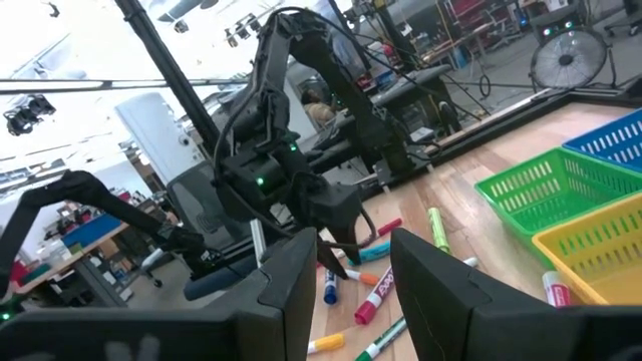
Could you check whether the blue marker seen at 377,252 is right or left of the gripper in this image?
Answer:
right
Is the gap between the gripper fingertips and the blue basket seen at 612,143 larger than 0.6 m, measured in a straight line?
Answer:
nope
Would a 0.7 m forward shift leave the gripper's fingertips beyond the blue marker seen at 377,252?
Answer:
yep
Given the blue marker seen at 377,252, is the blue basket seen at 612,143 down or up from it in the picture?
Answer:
up
